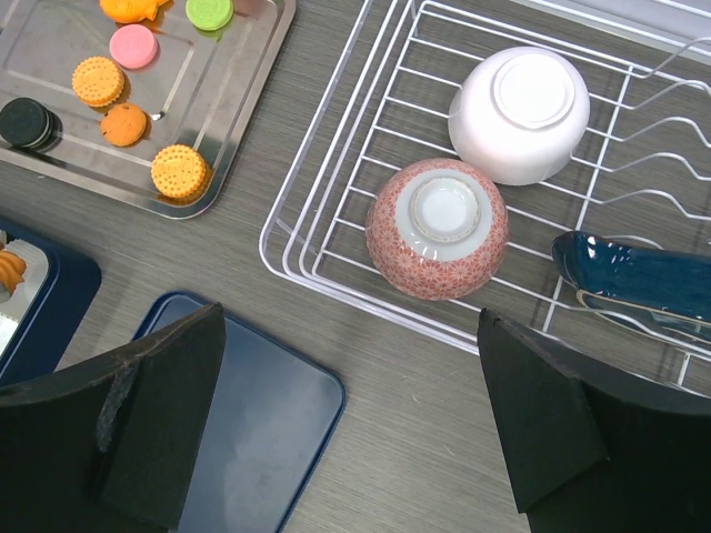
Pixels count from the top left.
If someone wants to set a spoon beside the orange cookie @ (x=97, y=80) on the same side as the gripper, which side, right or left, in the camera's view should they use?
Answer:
right
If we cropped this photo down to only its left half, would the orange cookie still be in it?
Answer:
yes
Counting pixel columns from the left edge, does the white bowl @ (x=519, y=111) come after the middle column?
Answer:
yes
